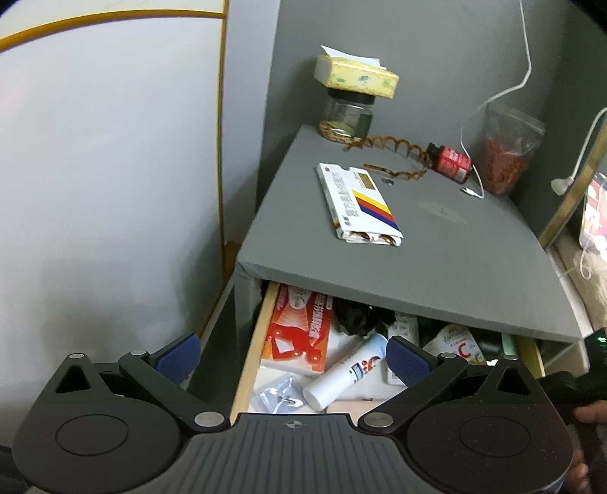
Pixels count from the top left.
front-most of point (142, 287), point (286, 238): point (286, 238)
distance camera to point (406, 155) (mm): 477
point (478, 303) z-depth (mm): 252
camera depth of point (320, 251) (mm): 262
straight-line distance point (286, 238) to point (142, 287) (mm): 206
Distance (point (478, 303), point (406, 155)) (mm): 341
